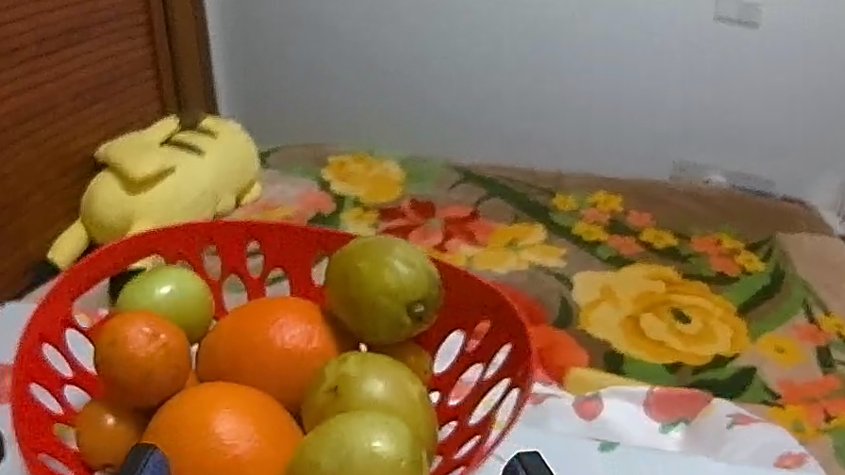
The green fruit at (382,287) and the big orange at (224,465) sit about 11 cm from each other.
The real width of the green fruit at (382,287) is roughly 5 cm.
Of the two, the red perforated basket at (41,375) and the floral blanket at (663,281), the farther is the floral blanket.
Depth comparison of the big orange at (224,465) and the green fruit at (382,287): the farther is the green fruit.
